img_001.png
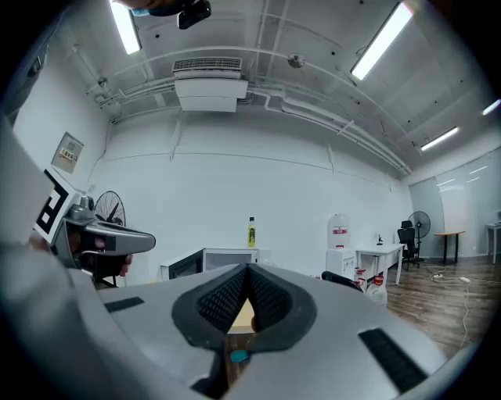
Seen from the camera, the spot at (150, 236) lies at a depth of 0.15 meters.
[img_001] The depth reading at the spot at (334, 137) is 2.05 meters.
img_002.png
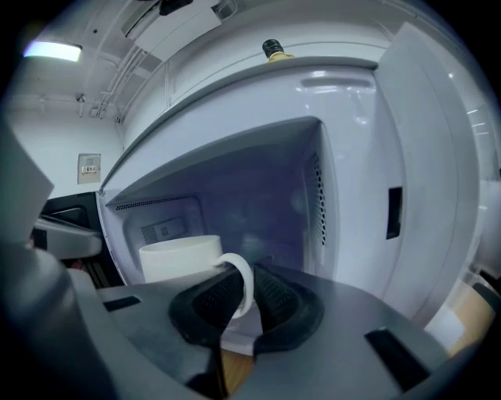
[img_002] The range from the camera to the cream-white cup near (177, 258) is 0.08 meters.
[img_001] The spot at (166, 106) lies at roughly 1.40 meters from the camera.
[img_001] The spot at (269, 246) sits 1.36 meters from the camera.
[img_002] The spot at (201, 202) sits 0.36 meters from the camera.
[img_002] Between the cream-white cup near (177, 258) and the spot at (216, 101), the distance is 0.11 meters.
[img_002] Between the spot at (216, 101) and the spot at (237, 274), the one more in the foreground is the spot at (216, 101).
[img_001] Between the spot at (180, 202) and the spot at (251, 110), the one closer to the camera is the spot at (180, 202).
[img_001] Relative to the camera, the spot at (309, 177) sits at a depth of 1.67 meters.
